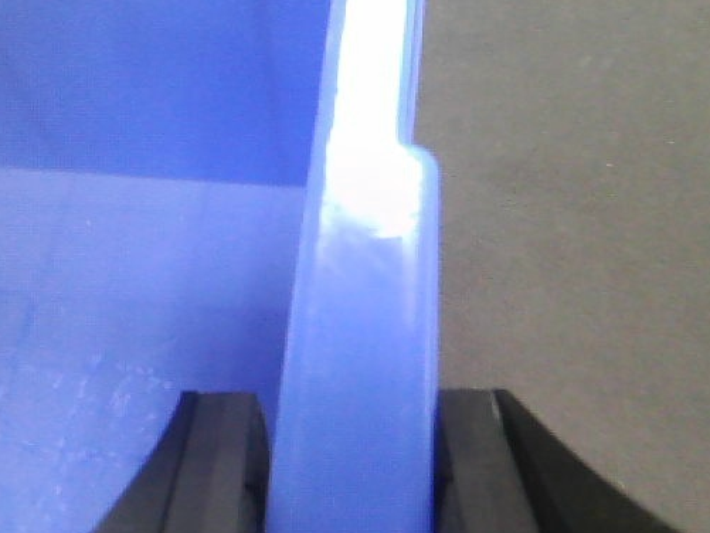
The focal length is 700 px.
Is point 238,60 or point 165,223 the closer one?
point 238,60

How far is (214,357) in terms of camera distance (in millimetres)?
276

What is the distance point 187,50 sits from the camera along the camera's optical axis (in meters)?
0.227

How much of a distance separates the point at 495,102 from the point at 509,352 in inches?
8.49

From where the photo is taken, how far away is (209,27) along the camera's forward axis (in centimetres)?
24.4

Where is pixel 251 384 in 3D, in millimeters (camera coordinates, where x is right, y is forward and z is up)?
(-42, 286, -49)

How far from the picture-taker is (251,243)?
0.307m

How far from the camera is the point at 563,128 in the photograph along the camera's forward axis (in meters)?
0.537

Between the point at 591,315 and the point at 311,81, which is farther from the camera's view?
the point at 591,315

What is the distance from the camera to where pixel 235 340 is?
28.4 centimetres

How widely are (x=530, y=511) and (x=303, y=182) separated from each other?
25.8 cm

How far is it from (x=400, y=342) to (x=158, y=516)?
4.1 centimetres

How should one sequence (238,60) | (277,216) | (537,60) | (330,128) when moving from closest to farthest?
(330,128)
(238,60)
(277,216)
(537,60)

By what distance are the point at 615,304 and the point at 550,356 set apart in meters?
0.059

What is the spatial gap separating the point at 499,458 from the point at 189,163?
0.229m

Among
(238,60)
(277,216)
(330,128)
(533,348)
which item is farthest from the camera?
(533,348)

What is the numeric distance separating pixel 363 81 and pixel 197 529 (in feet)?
0.257

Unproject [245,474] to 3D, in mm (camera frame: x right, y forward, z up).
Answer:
(-15, 94, -28)

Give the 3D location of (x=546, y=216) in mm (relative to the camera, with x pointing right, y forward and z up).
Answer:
(135, 495, 36)

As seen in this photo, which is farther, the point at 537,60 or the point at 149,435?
the point at 537,60

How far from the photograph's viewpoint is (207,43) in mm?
231

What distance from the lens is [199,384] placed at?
270mm

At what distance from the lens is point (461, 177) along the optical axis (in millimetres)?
512
